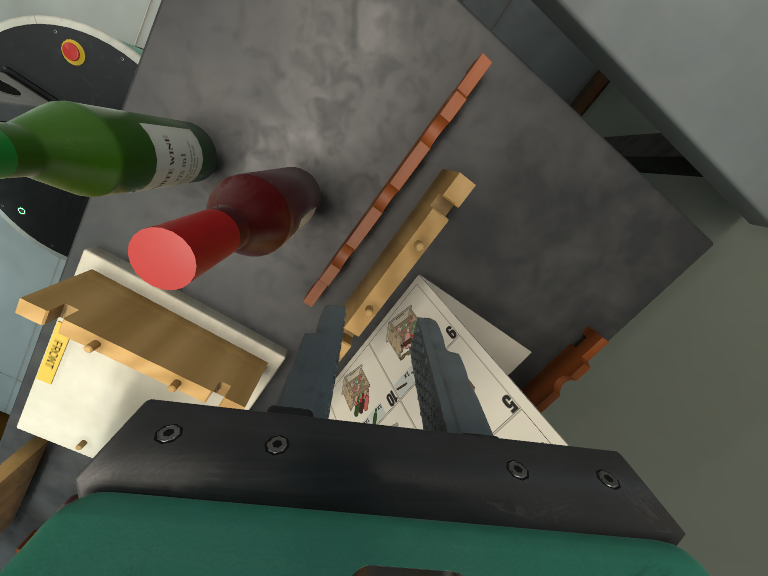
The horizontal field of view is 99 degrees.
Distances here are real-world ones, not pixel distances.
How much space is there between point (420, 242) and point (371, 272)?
0.314ft

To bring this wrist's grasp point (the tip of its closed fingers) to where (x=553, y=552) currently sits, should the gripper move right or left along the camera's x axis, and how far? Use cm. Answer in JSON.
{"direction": "right", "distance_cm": 3.1}

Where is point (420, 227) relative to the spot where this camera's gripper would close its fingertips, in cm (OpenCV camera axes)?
(3.6, -7.5, 13.2)

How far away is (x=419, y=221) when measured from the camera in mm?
307

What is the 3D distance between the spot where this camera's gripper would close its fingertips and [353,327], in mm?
173

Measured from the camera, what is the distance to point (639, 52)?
0.927ft

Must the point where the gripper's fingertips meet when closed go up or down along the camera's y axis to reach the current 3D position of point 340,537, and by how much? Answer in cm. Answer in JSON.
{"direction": "down", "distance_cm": 1.9}

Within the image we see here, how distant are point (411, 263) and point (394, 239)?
0.065 metres

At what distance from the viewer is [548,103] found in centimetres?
33.1

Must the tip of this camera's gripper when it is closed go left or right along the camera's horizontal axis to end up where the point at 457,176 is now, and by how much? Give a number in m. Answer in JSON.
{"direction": "right", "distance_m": 0.065}

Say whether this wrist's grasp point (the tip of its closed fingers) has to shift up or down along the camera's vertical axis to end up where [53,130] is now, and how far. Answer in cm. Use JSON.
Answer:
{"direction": "up", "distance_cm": 10.9}

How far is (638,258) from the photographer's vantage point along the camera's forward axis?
395 mm

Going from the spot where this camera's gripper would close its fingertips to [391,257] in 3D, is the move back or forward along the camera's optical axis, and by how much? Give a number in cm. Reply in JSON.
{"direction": "forward", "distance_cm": 16.2}

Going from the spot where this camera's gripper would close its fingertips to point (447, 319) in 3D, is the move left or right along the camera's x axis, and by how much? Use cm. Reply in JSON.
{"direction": "right", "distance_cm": 7.0}

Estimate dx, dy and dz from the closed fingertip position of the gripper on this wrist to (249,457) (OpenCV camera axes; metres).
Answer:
(-0.023, 0.012, -0.102)

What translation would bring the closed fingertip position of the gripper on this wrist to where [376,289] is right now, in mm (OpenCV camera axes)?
(-5, -19, 154)

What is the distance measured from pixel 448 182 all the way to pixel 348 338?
18.6 centimetres

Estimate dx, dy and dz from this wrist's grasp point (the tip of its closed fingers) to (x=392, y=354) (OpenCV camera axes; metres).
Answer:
(0.013, 0.058, 0.223)

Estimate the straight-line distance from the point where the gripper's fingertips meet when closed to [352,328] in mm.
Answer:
174

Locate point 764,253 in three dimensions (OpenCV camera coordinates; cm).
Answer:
(43.0, -3.9, 37.1)
